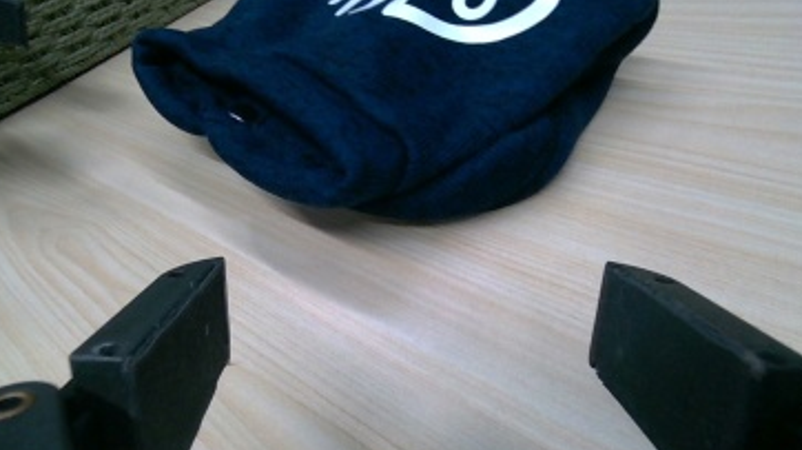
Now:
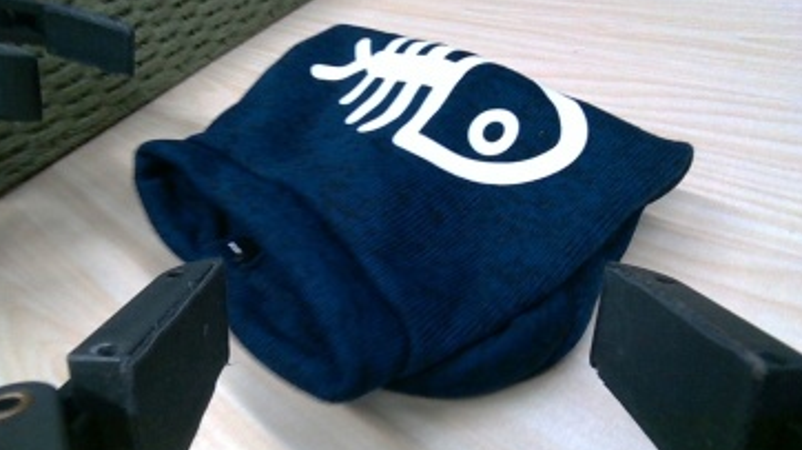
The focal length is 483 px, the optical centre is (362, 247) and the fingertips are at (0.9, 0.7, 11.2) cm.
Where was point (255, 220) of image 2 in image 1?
[255, 74]
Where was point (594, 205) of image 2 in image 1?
[571, 38]
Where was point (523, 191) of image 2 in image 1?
[506, 44]
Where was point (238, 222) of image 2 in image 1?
[237, 81]
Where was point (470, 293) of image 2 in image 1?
[461, 120]
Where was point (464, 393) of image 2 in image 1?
[459, 210]
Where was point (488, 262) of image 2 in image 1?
[476, 100]
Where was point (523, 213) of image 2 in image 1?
[506, 59]
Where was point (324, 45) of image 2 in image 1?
out of view
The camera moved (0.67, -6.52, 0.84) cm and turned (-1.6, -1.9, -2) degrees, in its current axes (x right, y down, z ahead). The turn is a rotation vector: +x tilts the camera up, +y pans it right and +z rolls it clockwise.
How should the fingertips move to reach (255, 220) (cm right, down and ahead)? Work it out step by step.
Match in image 1: (255, 74)
Lens distortion: small
With the camera's turn undone = (255, 74) rotated by (1.6, 1.9, 2) degrees = (277, 56)
Shift in y = 56 - 220 = -164 px
Pixels from centre = 56 - 247 = -191 px
Depth = (focal length * move down - pixels from centre * move ahead) / shift = (483 * (-6.52) - (-191) * 0.84) / (-164) = (-3149.16 - (-160.44)) / (-164) = -2988.72 / (-164) = 18.2 cm
Right of the camera = (x - centre x) * depth / focal length = (255 - 362) * 18.2 / 483 = -4.0 cm
Down from the camera = (y - centre y) * depth / focal length = (220 - 247) * 18.2 / 483 = -1.0 cm
From the fingertips = (right, down, depth) - fingertips = (-4.0, -1.0, 18.2) - (0.9, 0.7, 11.2) = (-4.9, -1.7, 7.0) cm
Between the fingers? no
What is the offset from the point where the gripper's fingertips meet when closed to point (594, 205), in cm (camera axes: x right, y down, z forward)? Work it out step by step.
Match in image 1: (571, 38)
Lens distortion: small
With the camera's turn undone = (571, 38) rotated by (1.6, 1.9, 2) degrees = (601, 26)
Shift in y = 26 - 205 = -179 px
Pixels from centre = 26 - 247 = -221 px
Depth = (focal length * move down - pixels from centre * move ahead) / shift = (483 * (-6.52) - (-221) * 0.84) / (-179) = (-3149.16 - (-185.64)) / (-179) = -2963.52 / (-179) = 16.6 cm
Right of the camera = (x - centre x) * depth / focal length = (594 - 362) * 16.6 / 483 = 8.0 cm
Down from the camera = (y - centre y) * depth / focal length = (205 - 247) * 16.6 / 483 = -1.4 cm
From the fingertips = (right, down, depth) - fingertips = (8.0, -1.4, 16.6) - (0.9, 0.7, 11.2) = (7.1, -2.1, 5.4) cm
Between the fingers? no
